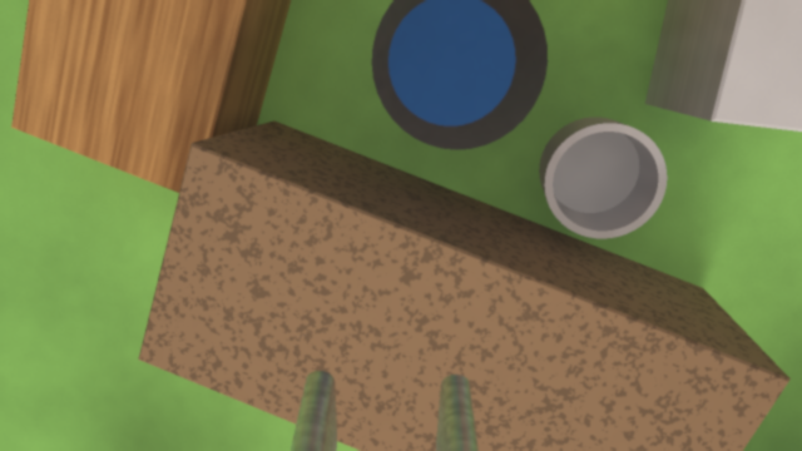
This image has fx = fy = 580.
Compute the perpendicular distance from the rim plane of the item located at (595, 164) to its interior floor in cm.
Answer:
Approximately 2.7 cm
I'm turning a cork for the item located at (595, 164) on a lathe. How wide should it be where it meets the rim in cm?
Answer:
Approximately 3.8 cm
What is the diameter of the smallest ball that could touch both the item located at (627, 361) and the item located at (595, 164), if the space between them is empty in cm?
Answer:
Approximately 0.8 cm
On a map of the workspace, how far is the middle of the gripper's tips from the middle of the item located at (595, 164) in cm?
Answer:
Approximately 7.0 cm
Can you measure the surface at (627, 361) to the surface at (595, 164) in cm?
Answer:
Approximately 9.0 cm
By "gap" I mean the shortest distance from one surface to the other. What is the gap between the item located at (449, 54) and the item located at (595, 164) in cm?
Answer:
Approximately 2.1 cm
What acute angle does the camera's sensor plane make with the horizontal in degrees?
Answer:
Approximately 18°
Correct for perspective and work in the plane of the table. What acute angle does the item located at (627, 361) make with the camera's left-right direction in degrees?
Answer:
Approximately 20°
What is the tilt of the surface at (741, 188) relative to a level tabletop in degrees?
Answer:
Approximately 0°
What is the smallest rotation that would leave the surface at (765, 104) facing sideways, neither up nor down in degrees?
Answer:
Approximately 90°
